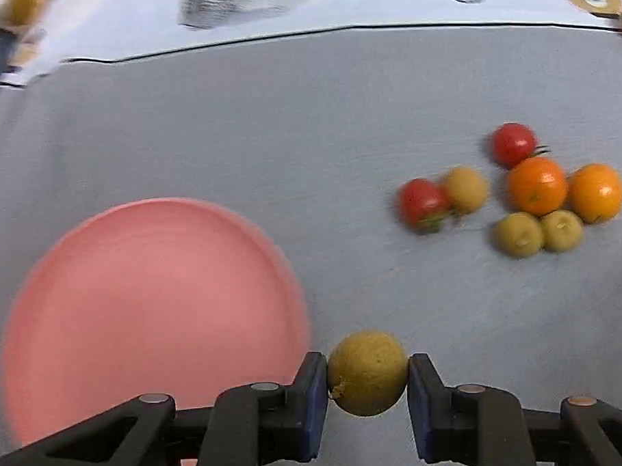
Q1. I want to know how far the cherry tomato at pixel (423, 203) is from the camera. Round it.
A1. approximately 0.31 m

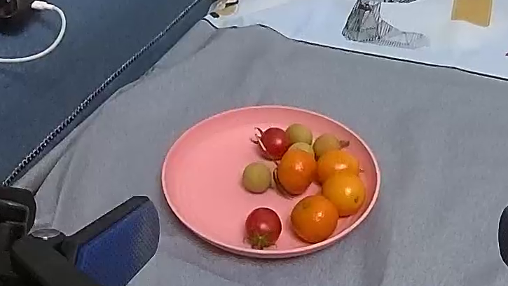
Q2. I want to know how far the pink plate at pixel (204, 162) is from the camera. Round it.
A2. approximately 0.49 m

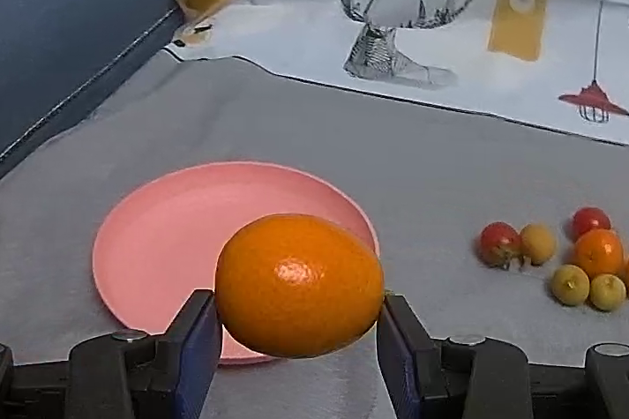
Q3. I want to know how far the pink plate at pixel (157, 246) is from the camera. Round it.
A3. approximately 0.47 m

